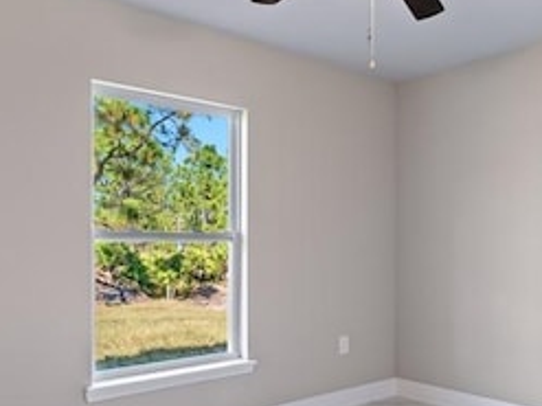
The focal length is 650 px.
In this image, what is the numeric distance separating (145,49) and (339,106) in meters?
1.38

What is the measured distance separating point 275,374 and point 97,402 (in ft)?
3.63

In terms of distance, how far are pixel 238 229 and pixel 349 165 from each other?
3.19 ft

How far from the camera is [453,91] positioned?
4270mm

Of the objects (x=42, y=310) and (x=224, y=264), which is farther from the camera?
(x=224, y=264)

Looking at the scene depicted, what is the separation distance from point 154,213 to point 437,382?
221 centimetres

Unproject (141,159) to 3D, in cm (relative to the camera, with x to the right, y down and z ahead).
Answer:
(-66, -22, 362)

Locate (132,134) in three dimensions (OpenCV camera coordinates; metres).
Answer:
(-0.70, -0.35, 3.59)

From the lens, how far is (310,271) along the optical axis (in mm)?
4166

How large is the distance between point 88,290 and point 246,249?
0.95m

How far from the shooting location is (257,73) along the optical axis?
397 centimetres

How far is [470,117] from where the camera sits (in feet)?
13.6

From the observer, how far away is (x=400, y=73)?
174 inches

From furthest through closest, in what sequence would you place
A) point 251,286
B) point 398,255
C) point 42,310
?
point 398,255 → point 251,286 → point 42,310

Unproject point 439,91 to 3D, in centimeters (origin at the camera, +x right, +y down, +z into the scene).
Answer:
(116, -76, 436)

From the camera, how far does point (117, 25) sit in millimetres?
3441

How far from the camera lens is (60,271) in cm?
323

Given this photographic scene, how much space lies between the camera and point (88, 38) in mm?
3345

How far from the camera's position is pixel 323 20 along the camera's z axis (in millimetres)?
3520

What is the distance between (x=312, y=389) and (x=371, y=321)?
67 cm

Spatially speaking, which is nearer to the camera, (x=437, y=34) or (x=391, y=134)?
(x=437, y=34)

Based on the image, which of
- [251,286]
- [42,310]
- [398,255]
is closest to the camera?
[42,310]

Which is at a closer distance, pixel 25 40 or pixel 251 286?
pixel 25 40
